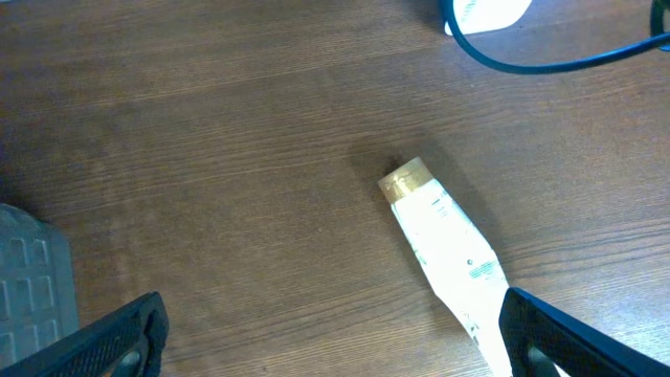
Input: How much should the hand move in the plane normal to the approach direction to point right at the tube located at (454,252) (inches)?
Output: 4.2 inches right, 4.5 inches down.
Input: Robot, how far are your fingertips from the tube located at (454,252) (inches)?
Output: Roughly 9.4 inches.
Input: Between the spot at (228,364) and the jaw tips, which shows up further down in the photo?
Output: The spot at (228,364).
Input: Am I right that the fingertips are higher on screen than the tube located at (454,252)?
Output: No.
